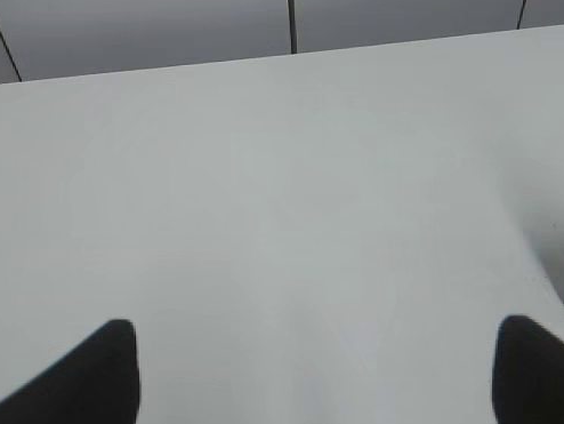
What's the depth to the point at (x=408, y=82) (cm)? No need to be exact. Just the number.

61

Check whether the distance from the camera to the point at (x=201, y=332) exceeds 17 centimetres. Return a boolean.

true

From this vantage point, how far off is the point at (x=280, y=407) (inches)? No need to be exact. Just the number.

14

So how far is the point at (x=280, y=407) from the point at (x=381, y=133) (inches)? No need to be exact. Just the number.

12

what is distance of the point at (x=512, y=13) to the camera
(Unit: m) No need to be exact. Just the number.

0.73

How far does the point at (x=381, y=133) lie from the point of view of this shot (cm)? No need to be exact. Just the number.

55

